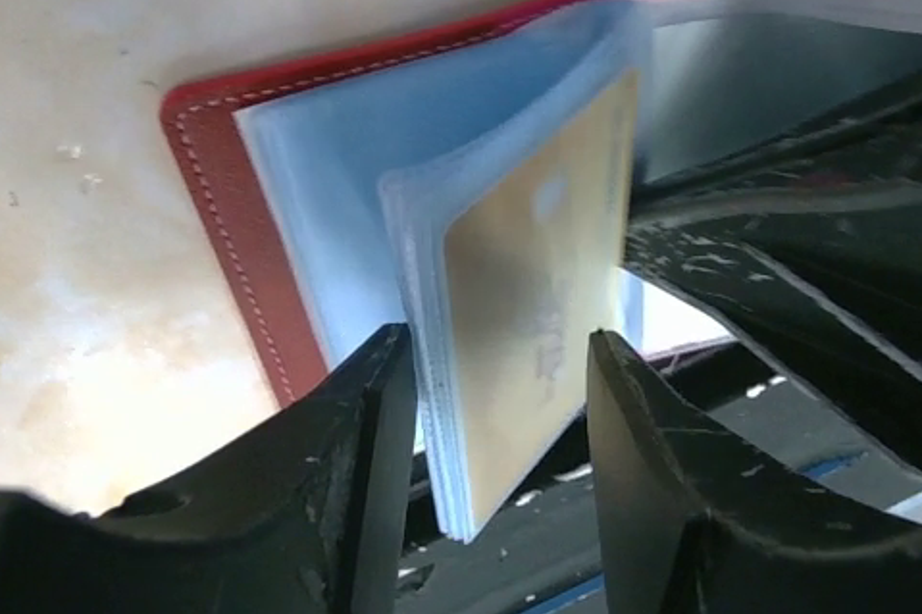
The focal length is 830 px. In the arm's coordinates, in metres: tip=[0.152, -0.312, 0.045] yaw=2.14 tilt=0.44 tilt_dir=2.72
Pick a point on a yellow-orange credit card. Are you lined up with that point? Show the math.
Yellow-orange credit card: pixel (536, 283)
Going straight down, the gripper lands at: (496, 352)
Offset right in the image ~ 0.010 m
Offset up in the image ~ 0.009 m
Image right, in the arm's axes = (cos(yaw), sin(yaw)) = (cos(2.14), sin(2.14)) = (-0.539, 0.842)
Image up, in the arm's axes = (-sin(yaw), cos(yaw)) = (-0.842, -0.539)
Move = offset right * image right + offset up * image up = 0.010 * (-0.539, 0.842) + 0.009 * (-0.842, -0.539) = (-0.013, 0.004) m
Goal = tip + move = (0.152, -0.312) + (-0.013, 0.004) = (0.139, -0.308) m
Length of the move = sqrt((-0.013)**2 + 0.004**2) = 0.014 m
Lined up (within 0.02 m)? 0.014 < 0.02, so yes
